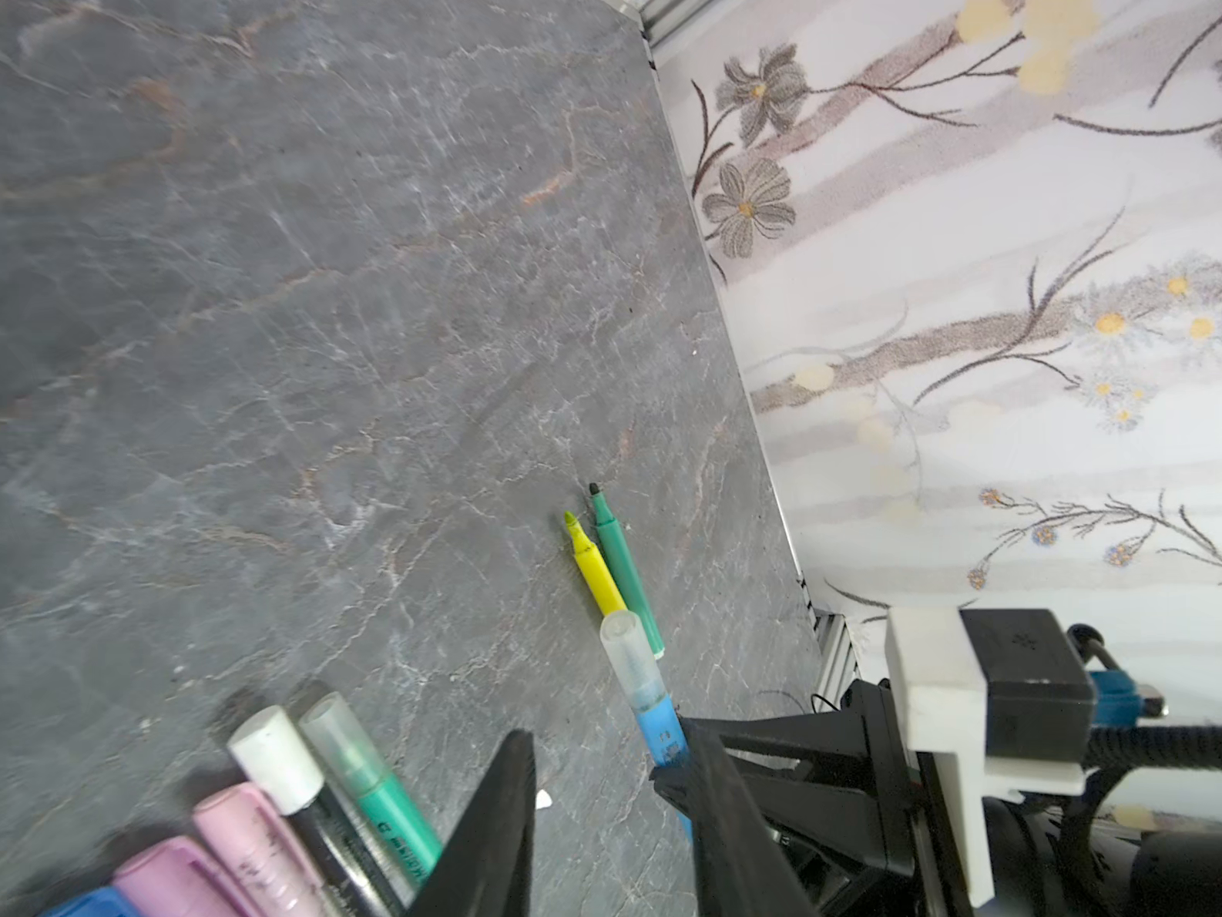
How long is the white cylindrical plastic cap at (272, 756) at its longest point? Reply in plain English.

Best guess, 35 mm.

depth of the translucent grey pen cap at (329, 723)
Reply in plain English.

191 mm, roughly.

